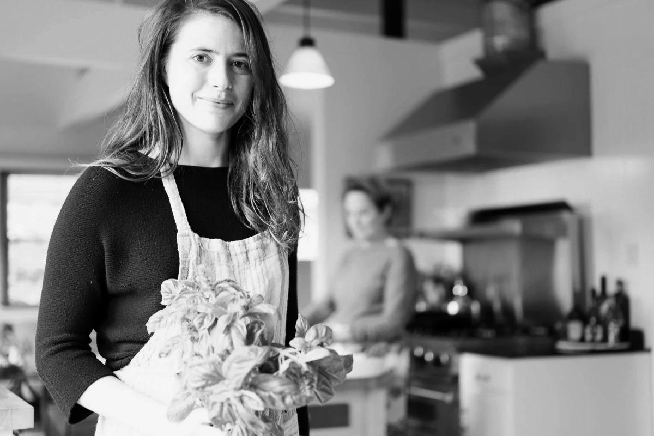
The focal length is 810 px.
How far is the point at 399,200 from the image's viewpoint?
5602mm

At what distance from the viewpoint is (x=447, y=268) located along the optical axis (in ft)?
17.7

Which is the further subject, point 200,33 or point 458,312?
point 458,312

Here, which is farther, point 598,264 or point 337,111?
point 337,111

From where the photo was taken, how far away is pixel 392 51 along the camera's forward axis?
18.5 feet

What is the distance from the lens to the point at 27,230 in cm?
782

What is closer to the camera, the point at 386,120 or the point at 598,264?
the point at 598,264

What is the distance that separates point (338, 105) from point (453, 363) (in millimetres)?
2084

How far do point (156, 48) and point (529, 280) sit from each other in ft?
12.2

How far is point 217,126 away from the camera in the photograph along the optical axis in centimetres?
123

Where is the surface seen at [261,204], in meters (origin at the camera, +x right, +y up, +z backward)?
(-0.11, 0.02, -1.35)

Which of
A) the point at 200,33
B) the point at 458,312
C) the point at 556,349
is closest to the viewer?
the point at 200,33

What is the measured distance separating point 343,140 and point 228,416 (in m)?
4.56

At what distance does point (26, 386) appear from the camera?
5156 millimetres

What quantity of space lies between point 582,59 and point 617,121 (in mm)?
477

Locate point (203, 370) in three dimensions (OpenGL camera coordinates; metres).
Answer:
(-0.14, -0.17, -0.91)

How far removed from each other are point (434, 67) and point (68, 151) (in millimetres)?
4023

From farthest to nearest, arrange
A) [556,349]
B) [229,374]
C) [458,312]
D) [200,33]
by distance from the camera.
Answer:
[458,312], [556,349], [200,33], [229,374]

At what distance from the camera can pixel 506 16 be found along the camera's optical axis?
4641 mm

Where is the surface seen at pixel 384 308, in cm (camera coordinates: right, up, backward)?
(29, -46, -408)

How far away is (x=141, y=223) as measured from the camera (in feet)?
3.92

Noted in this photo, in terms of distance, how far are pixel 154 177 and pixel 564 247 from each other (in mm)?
3573

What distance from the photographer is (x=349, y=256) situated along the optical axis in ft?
14.2
